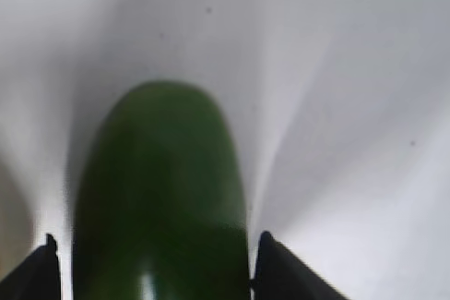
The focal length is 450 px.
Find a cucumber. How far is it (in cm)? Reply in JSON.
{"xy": [159, 204], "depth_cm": 10.8}
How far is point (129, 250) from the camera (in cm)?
10.9
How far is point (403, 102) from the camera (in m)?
0.118
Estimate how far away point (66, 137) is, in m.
0.128
